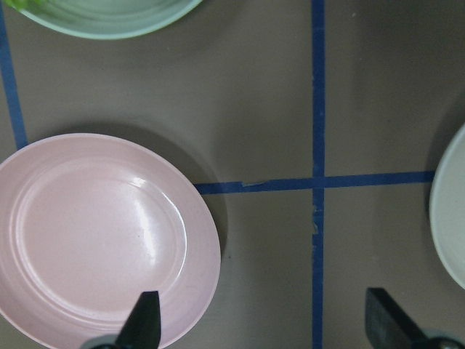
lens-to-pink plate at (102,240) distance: 277 mm
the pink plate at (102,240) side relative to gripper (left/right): left
